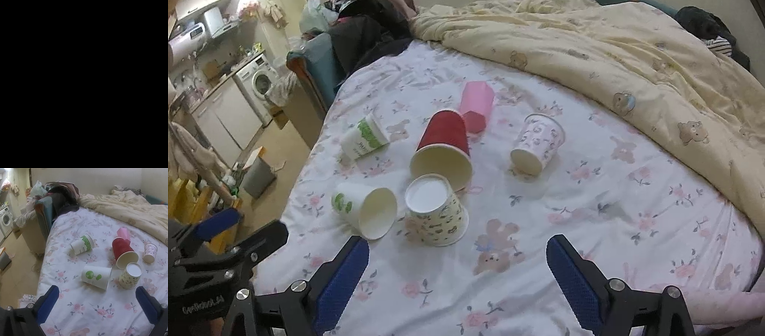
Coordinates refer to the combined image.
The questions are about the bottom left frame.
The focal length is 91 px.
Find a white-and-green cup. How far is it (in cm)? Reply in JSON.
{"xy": [82, 246], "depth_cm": 35.2}
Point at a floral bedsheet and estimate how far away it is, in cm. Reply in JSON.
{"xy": [90, 313], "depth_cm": 21.9}
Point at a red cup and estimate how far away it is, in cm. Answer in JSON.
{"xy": [123, 253], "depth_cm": 29.3}
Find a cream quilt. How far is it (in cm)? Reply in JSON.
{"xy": [148, 210], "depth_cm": 74.9}
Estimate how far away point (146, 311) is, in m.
0.072
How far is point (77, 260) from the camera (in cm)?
35.9
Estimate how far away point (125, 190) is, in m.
1.217
